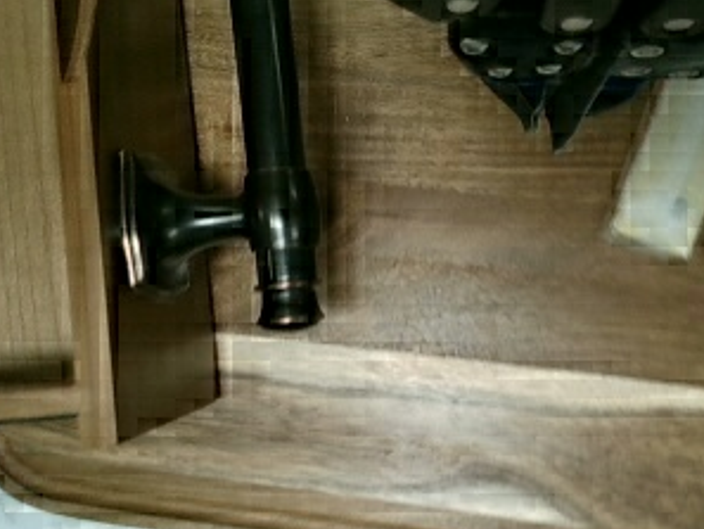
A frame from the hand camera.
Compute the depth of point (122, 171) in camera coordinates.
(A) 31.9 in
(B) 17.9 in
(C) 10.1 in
C
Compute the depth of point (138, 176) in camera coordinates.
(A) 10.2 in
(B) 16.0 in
A
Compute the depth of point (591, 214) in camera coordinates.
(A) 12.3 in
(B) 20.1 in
A
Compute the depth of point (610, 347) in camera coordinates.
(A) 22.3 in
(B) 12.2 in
B
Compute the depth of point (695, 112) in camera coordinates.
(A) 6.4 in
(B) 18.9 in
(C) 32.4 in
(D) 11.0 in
D
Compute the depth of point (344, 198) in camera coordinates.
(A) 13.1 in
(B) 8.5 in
A
